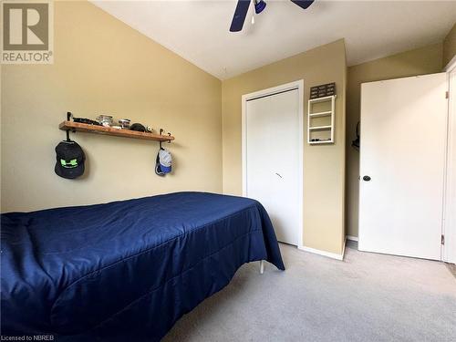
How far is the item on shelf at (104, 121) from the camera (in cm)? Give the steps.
Edges: (96, 119), (113, 119)
Real span ≈ 14.7 cm
Span in pixels = 113 - 96 = 17 px
Focal length ≈ 190 px
Depth = focal length × real span / span in pixels = 190 × 14.7 / 17 = 164.3 cm
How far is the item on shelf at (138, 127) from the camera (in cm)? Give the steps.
Edges: (129, 126), (146, 129)
Real span ≈ 17.3 cm
Span in pixels = √((146 - 129)² + (129 - 126)²) = 17 px
Depth = focal length × real span / span in pixels = 190 × 17.3 / 17 = 193.4 cm
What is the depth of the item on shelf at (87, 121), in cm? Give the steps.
Edges: (72, 119), (100, 123)
Real span ≈ 22.9 cm
Span in pixels = √((100 - 72)² + (123 - 119)²) = 28 px
Depth = focal length × real span / span in pixels = 190 × 22.9 / 28 = 155.4 cm
